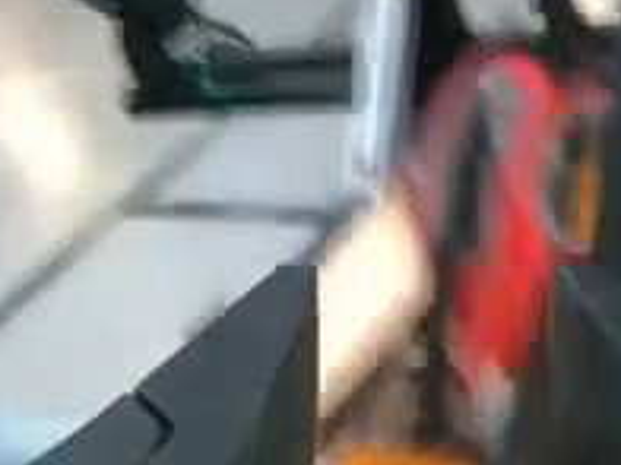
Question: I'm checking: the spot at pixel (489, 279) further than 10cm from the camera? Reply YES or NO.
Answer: YES.

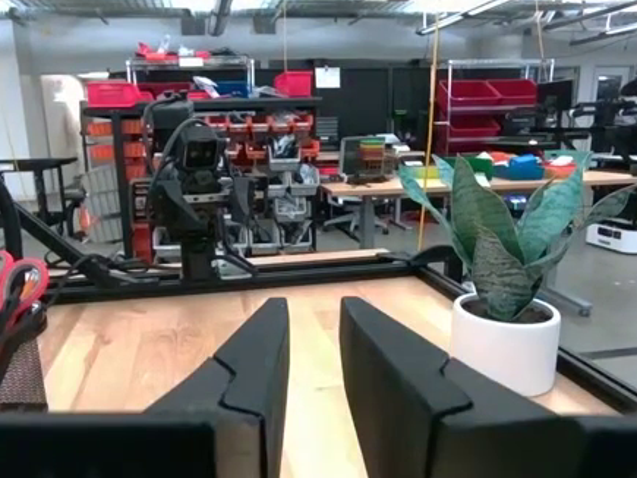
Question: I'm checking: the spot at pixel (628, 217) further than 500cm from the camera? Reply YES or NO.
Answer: NO.

